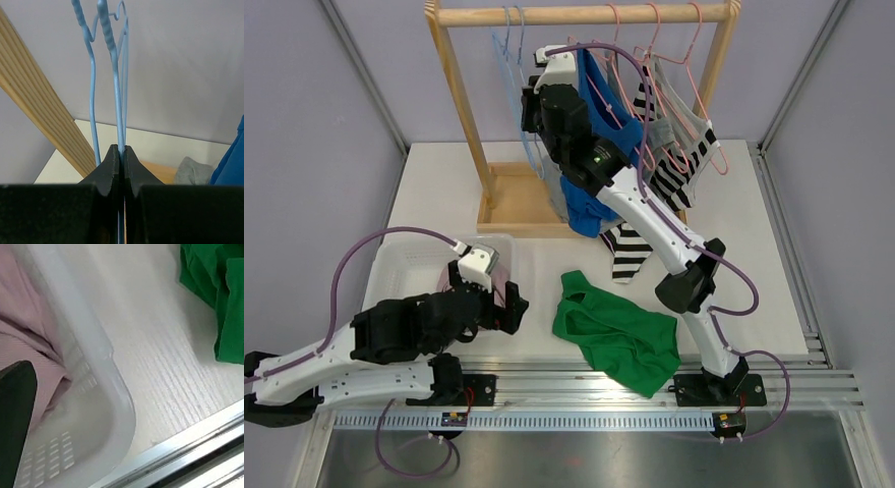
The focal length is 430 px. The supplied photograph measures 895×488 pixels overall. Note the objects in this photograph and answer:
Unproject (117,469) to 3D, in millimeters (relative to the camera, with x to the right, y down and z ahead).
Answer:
(-3, 86, 370)

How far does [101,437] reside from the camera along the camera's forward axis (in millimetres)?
277

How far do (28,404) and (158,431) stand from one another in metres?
0.238

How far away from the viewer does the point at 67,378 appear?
30.7 cm

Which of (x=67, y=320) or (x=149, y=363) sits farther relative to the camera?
(x=149, y=363)

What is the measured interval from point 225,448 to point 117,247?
0.666ft

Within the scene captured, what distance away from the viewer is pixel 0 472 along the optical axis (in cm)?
12.6

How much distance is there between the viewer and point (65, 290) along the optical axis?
0.894ft

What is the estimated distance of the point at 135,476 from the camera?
1.214 ft

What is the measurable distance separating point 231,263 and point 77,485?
0.578ft

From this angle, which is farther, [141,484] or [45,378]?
[141,484]

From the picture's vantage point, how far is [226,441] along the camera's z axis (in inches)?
14.73

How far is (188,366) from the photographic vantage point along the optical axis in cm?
37.8

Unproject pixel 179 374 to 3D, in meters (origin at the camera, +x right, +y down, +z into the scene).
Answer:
(0.051, 0.007, 0.377)

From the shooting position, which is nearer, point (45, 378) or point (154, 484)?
point (45, 378)

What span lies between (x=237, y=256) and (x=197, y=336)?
3.21 inches

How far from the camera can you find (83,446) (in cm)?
29.0

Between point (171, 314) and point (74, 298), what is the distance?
0.131 meters

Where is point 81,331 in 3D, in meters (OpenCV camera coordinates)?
(-0.025, -0.022, 0.272)

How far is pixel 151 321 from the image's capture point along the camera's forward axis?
0.379 m

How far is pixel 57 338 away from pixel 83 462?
8.7cm
